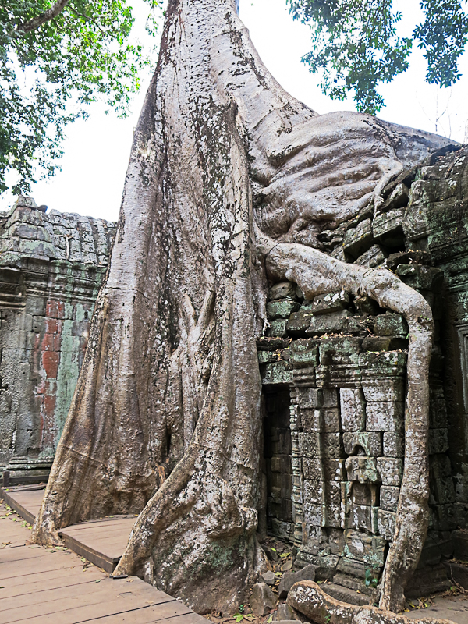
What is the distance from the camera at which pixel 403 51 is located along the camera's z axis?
668 cm

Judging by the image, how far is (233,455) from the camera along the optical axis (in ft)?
11.3

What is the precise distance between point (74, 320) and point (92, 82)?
18.5ft

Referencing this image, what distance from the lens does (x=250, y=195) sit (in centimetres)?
430

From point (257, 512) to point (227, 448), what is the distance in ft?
1.69

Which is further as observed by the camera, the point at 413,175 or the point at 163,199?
the point at 163,199

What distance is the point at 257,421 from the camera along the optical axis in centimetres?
360

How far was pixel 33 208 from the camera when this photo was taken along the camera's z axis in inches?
275

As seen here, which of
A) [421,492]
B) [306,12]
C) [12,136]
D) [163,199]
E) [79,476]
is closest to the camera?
[421,492]

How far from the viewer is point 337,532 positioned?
2.97 metres

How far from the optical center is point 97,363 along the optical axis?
437 cm

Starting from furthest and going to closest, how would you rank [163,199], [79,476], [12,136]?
[12,136] → [163,199] → [79,476]

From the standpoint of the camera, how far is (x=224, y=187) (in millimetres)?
4340

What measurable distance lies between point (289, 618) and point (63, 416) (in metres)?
4.90

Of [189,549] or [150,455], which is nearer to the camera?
[189,549]

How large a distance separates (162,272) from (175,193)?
846 millimetres

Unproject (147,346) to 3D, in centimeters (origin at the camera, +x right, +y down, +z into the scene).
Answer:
(-79, 32, 454)

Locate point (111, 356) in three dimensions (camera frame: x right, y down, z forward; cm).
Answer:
(-109, 39, 439)

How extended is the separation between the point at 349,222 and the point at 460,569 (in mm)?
2402

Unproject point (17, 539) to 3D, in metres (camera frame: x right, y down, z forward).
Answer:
(-1.74, 1.83, 4.00)

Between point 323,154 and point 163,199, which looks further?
point 163,199

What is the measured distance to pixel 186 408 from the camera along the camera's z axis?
4.12 meters

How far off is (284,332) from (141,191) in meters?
2.18
